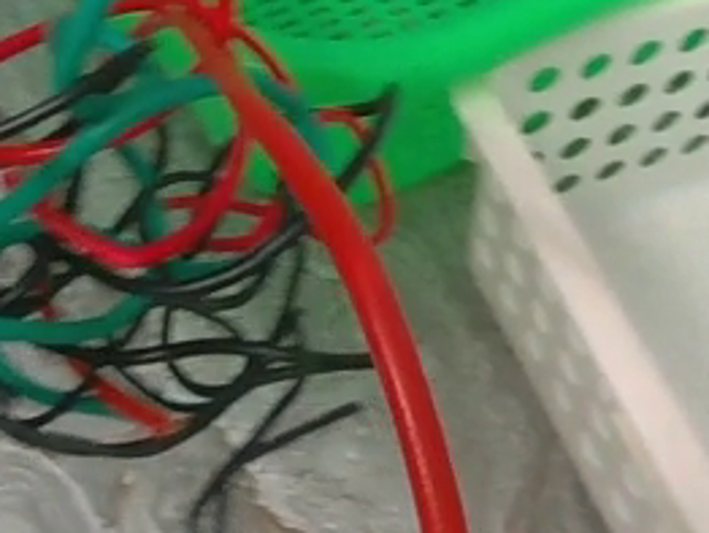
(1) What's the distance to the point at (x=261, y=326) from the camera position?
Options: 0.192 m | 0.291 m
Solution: 0.291 m
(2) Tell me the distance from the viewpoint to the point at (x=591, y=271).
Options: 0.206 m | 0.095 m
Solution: 0.206 m
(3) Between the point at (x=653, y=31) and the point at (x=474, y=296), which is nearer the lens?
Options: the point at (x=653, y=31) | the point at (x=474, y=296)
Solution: the point at (x=653, y=31)
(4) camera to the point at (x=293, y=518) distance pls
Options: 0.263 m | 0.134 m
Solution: 0.263 m
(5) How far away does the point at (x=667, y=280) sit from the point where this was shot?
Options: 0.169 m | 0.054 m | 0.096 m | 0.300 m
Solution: 0.300 m
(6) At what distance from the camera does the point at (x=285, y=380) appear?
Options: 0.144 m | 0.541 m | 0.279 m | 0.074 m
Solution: 0.279 m
